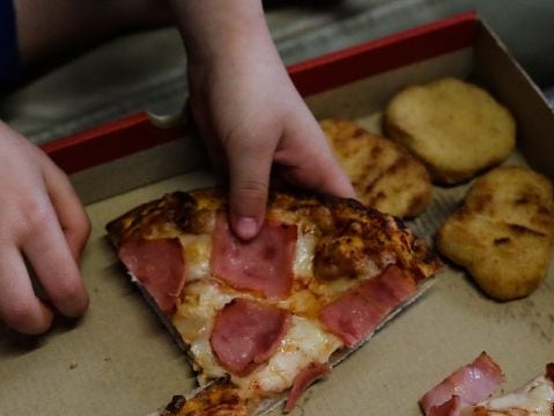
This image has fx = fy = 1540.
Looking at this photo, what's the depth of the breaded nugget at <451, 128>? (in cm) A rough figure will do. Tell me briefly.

Maybe 67 centimetres.

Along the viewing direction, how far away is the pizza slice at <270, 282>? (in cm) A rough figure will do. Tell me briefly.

Maybe 63 centimetres.

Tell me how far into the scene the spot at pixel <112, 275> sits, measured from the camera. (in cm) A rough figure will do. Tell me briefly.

Approximately 65 centimetres.

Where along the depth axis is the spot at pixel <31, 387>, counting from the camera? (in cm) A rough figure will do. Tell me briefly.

About 62 centimetres from the camera.

